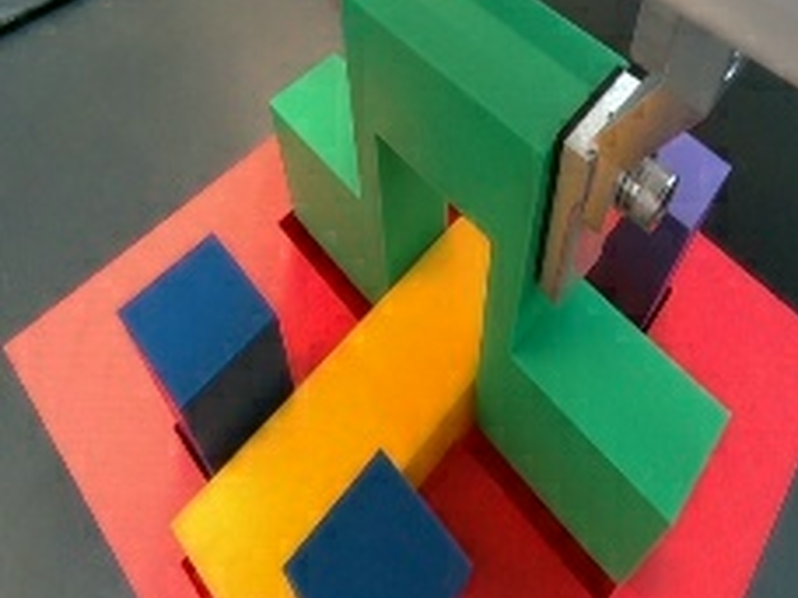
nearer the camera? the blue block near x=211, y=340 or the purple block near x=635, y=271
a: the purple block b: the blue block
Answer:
b
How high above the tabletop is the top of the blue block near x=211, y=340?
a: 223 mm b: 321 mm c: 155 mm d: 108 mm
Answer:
d
